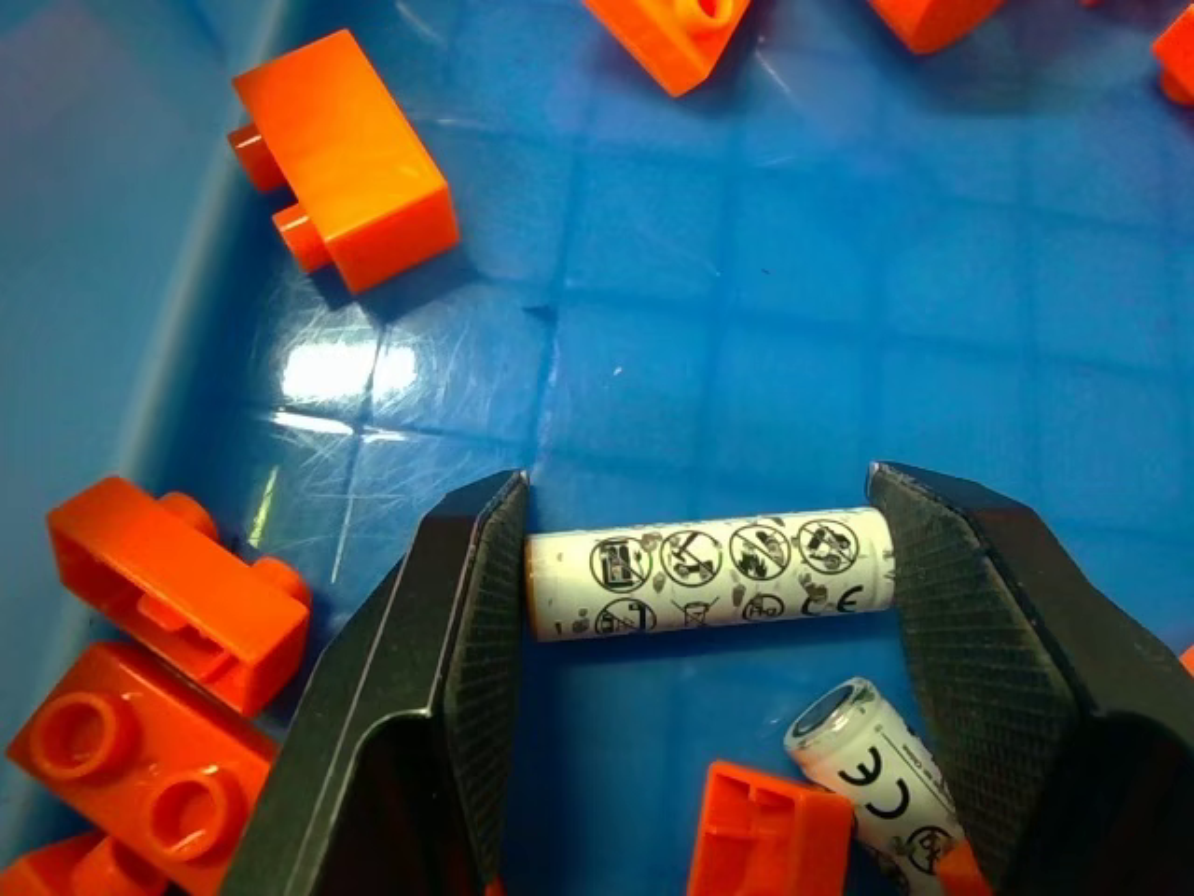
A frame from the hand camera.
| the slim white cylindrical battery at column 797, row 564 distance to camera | 9.5 cm |
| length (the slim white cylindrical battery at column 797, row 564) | 4.6 cm |
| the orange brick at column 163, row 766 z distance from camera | 8.4 cm |
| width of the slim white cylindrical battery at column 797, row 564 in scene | 1.3 cm |
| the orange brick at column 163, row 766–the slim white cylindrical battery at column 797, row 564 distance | 8.0 cm |
